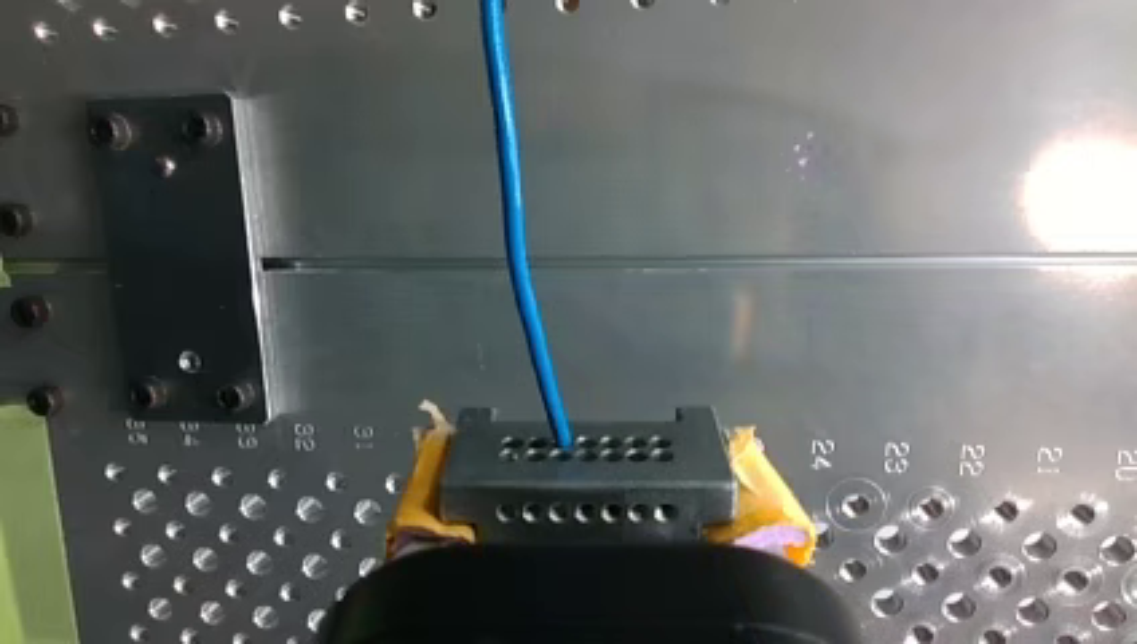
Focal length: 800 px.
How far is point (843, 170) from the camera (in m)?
0.215
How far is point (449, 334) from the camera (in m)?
0.244
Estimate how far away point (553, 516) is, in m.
0.117
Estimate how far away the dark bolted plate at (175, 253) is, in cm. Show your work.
Physical span ≈ 9.9 cm
Opposite edges: (161, 97), (190, 420)
Apparent span = √((190 − 161)² + (420 − 97)²) = 324 px
Distance from the camera = focal length × physical span / apparent span = 800 × 9.9 / 324 = 24.4 cm
